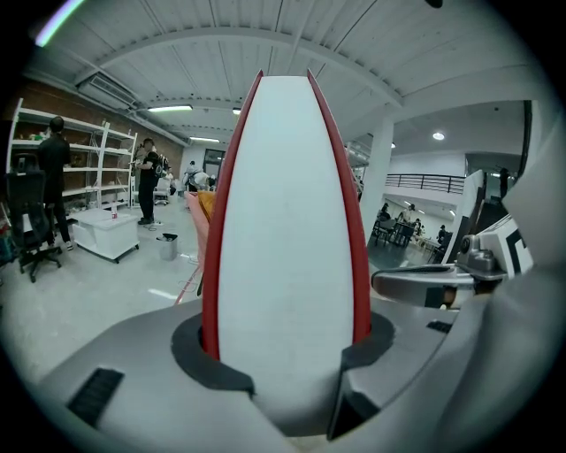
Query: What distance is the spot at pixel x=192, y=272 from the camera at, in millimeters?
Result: 1236 mm
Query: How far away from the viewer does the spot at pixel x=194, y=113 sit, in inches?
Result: 115.2 in
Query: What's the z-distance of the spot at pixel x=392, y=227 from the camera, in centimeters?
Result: 303.0 cm
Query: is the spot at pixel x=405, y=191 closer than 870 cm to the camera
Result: Yes
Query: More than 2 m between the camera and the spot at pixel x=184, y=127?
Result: Yes
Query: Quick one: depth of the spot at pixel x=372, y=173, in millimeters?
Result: 1875 mm
